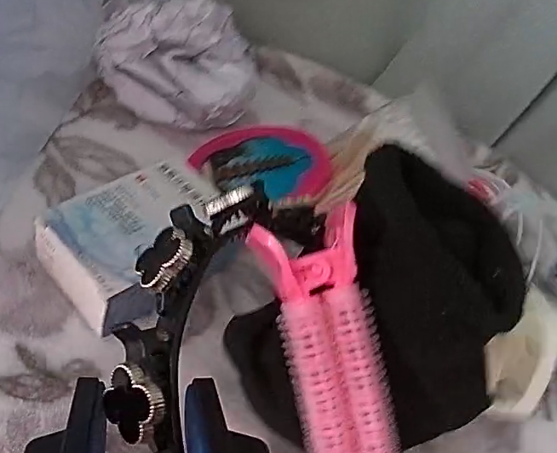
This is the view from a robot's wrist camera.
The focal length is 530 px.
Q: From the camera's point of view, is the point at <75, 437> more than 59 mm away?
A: yes
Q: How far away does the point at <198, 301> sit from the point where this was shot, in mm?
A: 204 mm
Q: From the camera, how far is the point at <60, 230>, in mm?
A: 173 mm
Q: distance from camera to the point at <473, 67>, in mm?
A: 332 mm
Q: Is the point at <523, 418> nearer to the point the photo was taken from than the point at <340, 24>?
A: yes
